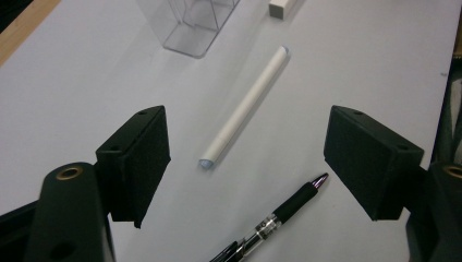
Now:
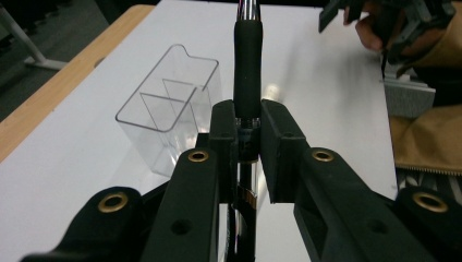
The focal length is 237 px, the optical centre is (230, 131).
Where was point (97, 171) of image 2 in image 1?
[112, 47]
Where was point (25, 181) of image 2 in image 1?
[50, 54]
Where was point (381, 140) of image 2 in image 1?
[445, 19]
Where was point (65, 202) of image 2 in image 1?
[84, 73]
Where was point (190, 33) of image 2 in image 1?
out of view
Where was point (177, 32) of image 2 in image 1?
out of view
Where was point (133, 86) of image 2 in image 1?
out of view
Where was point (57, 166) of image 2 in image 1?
[76, 42]
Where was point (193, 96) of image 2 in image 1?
out of view
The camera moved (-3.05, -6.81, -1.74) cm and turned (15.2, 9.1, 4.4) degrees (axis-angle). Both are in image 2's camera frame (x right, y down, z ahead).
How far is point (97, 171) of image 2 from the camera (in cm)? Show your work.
Match in image 1: (112, 47)
Lens distortion: small
With the camera's turn undone = (112, 47) rotated by (-15.2, -9.1, -4.4) degrees = (65, 119)
Disparity in y = 119 - 171 = -52 px
Pixels from centre = 119 - 131 = -12 px
Depth = (focal length · move down - pixels from centre · move ahead) / disparity = (237 · (-6.81) - (-12) · (-1.74)) / (-52) = (-1613.97 - 20.88) / (-52) = -1634.85 / (-52) = 31.4 cm
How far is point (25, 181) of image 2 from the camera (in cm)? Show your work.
Match in image 1: (50, 54)
Lens distortion: small
With the camera's turn undone = (50, 54) rotated by (-15.2, -9.1, -4.4) degrees = (-11, 130)
Disparity in y = 130 - 181 = -51 px
Pixels from centre = 130 - 131 = -1 px
Depth = (focal length · move down - pixels from centre · move ahead) / disparity = (237 · (-6.81) - (-1) · (-1.74)) / (-51) = (-1613.97 - 1.74) / (-51) = -1615.71 / (-51) = 31.7 cm
